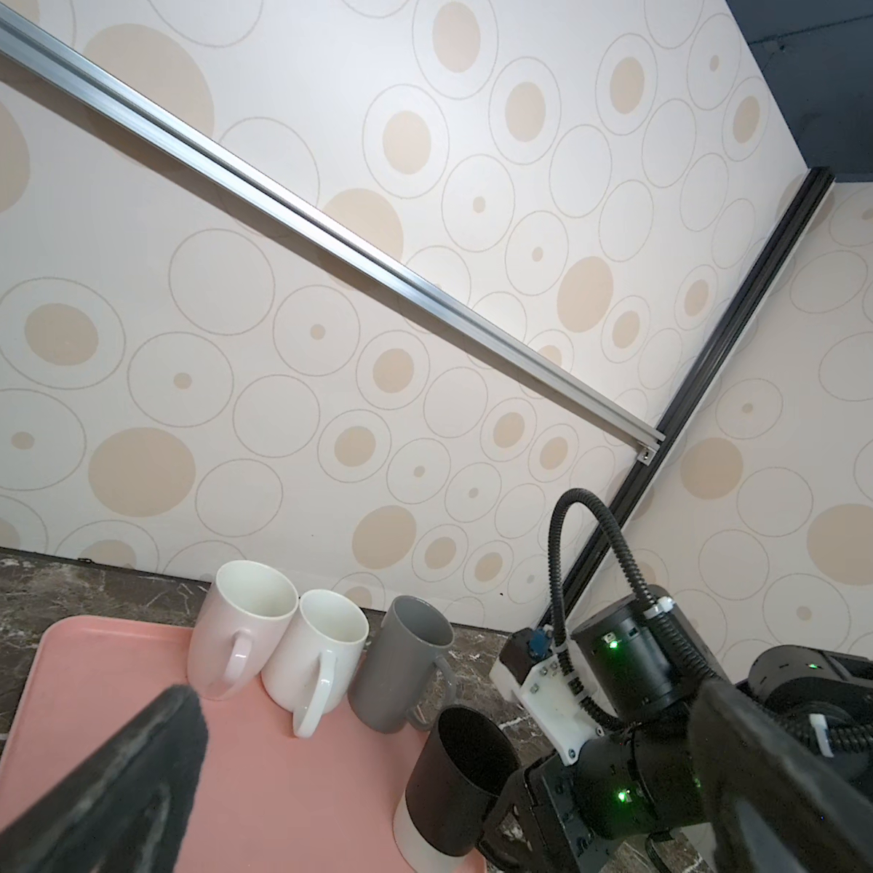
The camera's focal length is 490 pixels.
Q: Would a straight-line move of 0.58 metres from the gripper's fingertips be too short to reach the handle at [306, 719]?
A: No
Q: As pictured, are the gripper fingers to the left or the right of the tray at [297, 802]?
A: Right
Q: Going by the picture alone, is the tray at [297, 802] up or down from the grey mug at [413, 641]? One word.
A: Down
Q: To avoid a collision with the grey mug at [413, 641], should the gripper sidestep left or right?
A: Right
